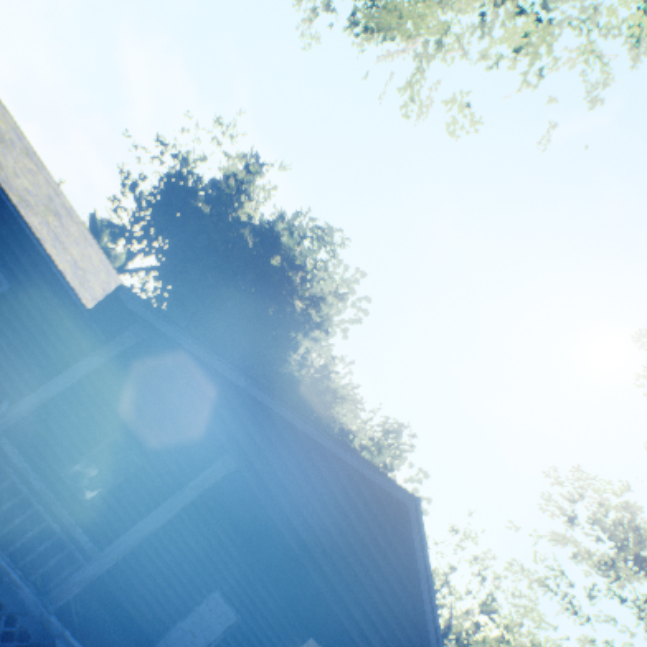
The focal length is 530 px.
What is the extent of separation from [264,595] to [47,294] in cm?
953

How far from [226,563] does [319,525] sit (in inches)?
220

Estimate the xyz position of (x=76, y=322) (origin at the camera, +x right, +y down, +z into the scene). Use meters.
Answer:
(-5.71, 0.01, 11.64)

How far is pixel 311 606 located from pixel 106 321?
7402 mm

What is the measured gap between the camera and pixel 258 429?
8.42 m

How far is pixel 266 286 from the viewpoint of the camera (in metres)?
44.7

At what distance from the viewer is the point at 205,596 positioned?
1267 cm

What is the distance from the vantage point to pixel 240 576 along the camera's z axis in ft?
43.3

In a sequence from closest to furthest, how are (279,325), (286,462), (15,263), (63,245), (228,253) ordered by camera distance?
(286,462) < (15,263) < (63,245) < (228,253) < (279,325)

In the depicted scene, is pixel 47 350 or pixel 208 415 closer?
pixel 208 415

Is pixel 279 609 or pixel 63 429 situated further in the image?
pixel 279 609

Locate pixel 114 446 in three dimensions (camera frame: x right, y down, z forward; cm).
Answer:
(-890, 524, 2101)

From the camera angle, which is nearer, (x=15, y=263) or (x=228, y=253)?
(x=15, y=263)

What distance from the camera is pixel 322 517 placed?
892 cm

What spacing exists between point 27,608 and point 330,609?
17.0ft

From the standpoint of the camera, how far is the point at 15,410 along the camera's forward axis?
21.8 feet

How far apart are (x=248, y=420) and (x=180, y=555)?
6.41 meters

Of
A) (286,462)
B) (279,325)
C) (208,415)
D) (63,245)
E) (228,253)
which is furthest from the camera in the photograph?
(279,325)

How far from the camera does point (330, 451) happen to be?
8.57m

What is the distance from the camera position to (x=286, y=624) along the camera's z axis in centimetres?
1378

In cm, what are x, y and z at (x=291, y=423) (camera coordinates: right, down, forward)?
(-55, 162, 823)

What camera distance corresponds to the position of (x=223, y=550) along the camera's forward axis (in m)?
13.0

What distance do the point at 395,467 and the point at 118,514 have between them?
39355mm
